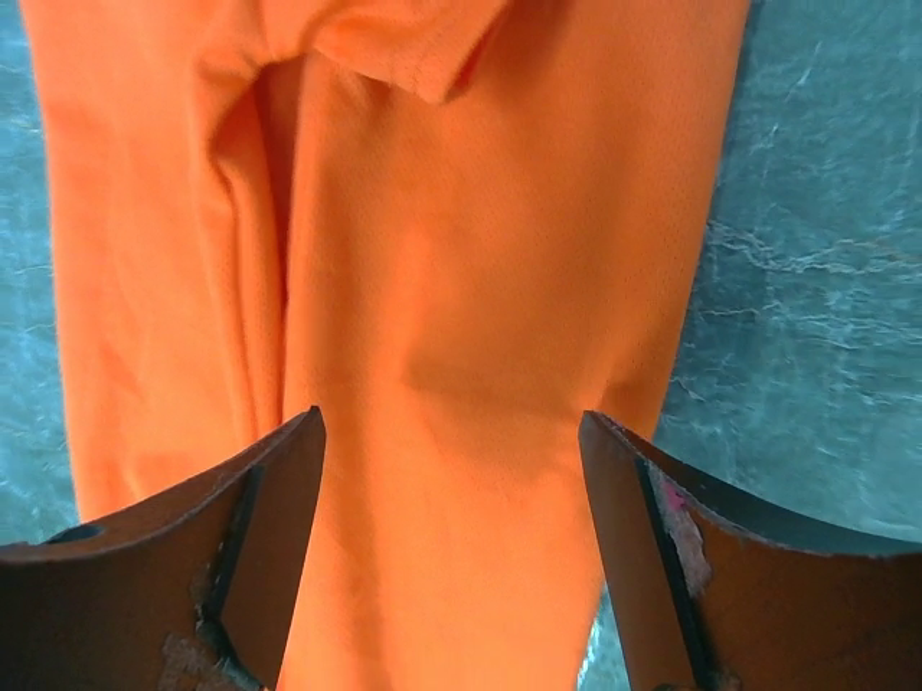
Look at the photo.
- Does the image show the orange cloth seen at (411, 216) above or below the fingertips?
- Above.
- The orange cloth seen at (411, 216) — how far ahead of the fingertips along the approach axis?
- Roughly 4.9 centimetres.
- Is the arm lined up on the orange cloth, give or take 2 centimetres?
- No.
